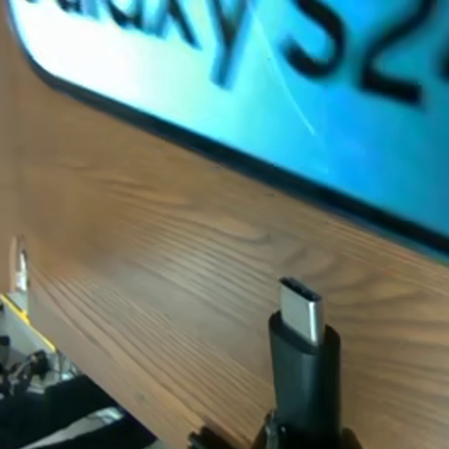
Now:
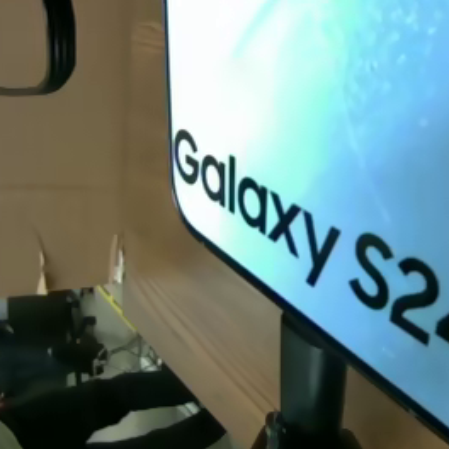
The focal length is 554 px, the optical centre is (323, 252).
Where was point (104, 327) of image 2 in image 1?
[18, 345]
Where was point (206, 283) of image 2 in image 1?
[119, 278]
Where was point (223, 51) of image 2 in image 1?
moved
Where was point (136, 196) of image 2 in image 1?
[34, 192]
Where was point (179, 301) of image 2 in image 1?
[91, 302]
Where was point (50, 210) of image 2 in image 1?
out of view
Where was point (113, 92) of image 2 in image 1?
out of view
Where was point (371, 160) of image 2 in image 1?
out of view
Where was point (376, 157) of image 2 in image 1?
out of view
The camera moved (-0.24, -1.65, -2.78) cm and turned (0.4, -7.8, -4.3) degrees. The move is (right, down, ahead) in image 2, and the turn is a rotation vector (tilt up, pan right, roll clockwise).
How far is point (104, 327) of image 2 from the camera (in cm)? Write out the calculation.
Same point in image 1: (18, 345)
Lens distortion: small
Corrected for the turn = (18, 345) rotated by (-0.4, 7.8, 4.3) degrees = (104, 324)
Shift in y = 324 - 327 = -3 px, too small to triangulate
Depth ~ 393.3 cm
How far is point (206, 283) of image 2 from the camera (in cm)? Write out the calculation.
Same point in image 1: (119, 278)
Lens distortion: small
Corrected for the turn = (119, 278) rotated by (-0.4, 7.8, 4.3) degrees = (199, 269)
Shift in y = 269 - 283 = -14 px
Pixels from centre = 269 - 252 = 17 px
Depth = (focal length * move down - pixels from centre * move ahead) / shift = (554 * (-1.65) - 17 * (-2.78)) / (-14) = (-914.1 - (-47.26)) / (-14) = -866.84 / (-14) = 61.9 cm
